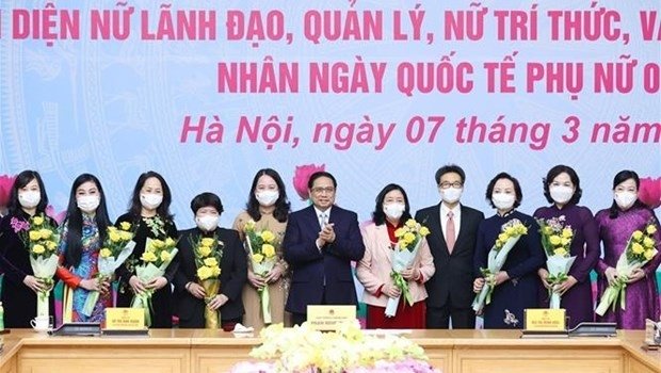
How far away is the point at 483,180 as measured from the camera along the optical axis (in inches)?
309

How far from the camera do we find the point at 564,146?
7.91m

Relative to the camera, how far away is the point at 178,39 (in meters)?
7.84

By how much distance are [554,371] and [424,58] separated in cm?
258

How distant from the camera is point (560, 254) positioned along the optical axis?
671 cm

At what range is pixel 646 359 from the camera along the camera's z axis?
532 centimetres

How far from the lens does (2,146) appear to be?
25.5ft

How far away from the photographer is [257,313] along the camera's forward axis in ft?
23.2

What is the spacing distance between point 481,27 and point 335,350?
4931 millimetres

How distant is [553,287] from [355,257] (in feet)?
3.40

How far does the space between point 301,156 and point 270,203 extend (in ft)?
2.55

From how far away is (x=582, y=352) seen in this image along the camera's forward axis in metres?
5.88

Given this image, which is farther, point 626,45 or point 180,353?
point 626,45

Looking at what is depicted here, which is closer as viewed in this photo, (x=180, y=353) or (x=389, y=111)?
(x=180, y=353)

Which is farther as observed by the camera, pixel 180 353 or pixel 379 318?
pixel 379 318

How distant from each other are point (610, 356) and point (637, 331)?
14.8 inches

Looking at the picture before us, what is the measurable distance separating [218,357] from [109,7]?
2.78 m

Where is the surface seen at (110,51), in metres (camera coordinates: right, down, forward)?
(-1.30, -0.80, 7.82)

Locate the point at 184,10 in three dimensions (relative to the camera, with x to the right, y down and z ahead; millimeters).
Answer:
(-856, -1038, 7809)

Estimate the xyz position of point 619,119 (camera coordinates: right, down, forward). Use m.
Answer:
(1.73, -0.40, 7.93)

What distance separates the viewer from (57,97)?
7816 mm
